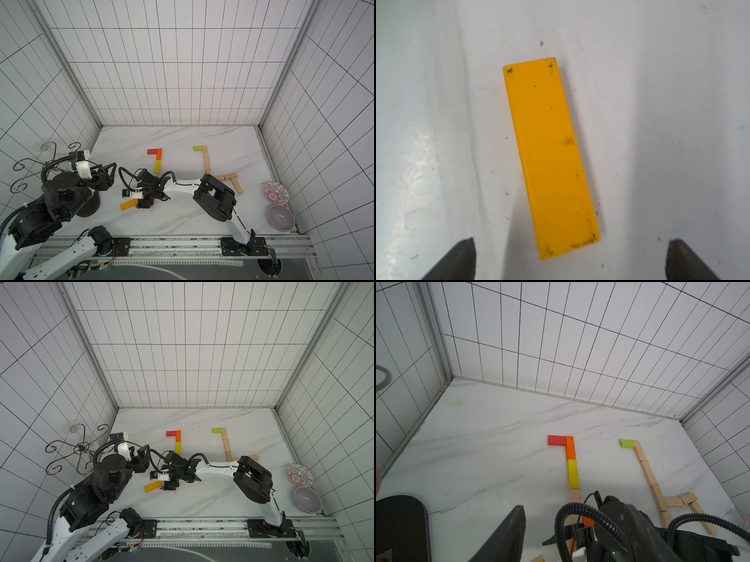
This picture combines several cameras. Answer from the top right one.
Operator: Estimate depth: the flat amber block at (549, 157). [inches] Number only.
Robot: 4.8
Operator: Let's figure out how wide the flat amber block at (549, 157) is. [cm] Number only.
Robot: 2.8
